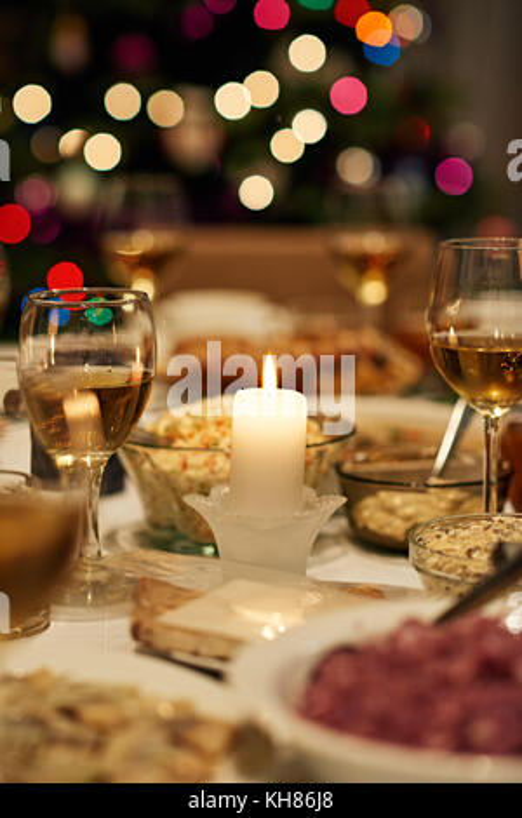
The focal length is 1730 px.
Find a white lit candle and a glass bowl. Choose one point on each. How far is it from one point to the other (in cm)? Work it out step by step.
White lit candle: pixel (268, 449), depth ≈ 111.1 cm
Glass bowl: pixel (195, 477), depth ≈ 119.9 cm
Offset in the image plane ≈ 5.5 cm
Depth offset = 119.9 − 111.1 = 8.8 cm
Straight-line distance = √(offset in the image plane² + depth offset²) = √(5.5² + 8.8²) = 10.4 cm
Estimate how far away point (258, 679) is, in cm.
81.4
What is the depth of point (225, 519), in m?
1.10
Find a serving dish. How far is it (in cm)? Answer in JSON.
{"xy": [408, 491], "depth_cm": 118.3}
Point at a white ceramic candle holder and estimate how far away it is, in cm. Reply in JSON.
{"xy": [265, 529], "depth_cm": 109.7}
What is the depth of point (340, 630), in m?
0.86
